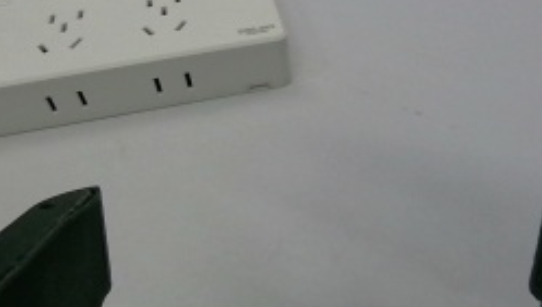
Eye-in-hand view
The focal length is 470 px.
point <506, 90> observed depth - 0.192 m
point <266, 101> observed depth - 0.199 m
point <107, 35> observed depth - 0.199 m
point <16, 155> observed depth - 0.189 m
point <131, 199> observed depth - 0.168 m
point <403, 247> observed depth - 0.146 m
